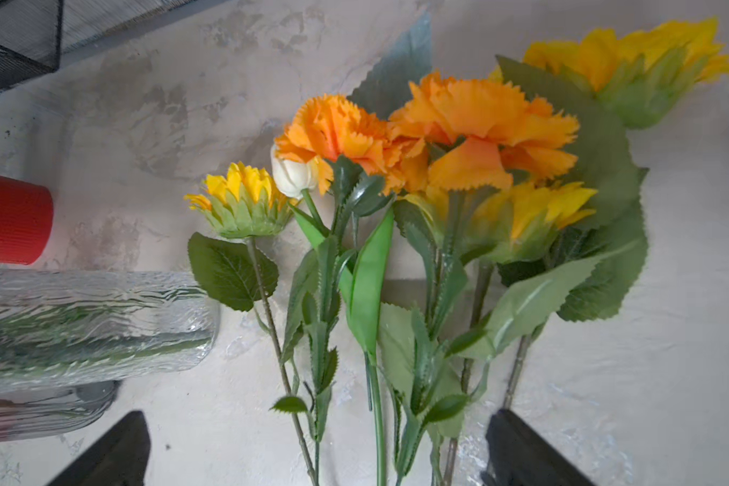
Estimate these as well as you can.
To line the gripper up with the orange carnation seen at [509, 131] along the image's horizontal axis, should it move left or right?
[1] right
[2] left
[1]
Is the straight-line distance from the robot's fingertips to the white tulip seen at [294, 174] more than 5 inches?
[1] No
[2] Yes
[2]
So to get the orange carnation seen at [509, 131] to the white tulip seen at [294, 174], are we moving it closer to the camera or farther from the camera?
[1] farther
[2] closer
[1]
